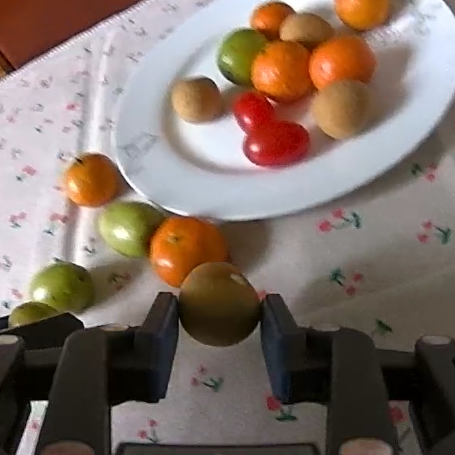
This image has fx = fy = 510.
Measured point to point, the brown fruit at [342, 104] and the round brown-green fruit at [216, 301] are 5 inches apart.
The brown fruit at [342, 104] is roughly 1 inch across.
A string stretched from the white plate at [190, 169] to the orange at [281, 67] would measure 3 inches.
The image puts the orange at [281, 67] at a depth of 10 inches.
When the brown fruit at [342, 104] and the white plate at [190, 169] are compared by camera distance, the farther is the white plate.
